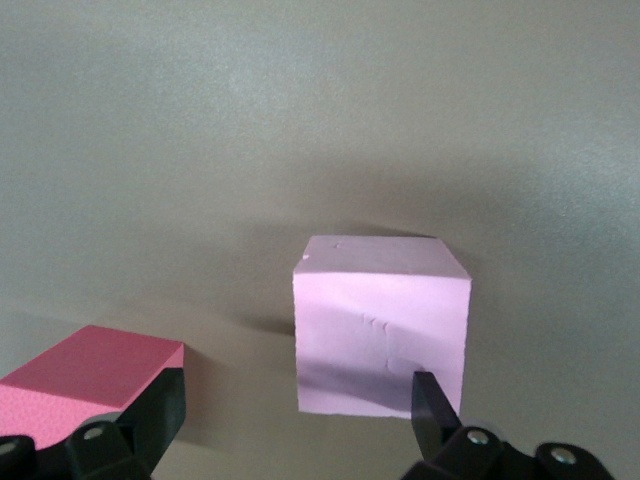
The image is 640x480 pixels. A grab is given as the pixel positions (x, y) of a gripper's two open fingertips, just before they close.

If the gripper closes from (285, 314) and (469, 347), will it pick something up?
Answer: Yes

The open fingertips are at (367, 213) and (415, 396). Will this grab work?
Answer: Yes

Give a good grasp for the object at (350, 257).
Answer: [[285, 311], [473, 318]]

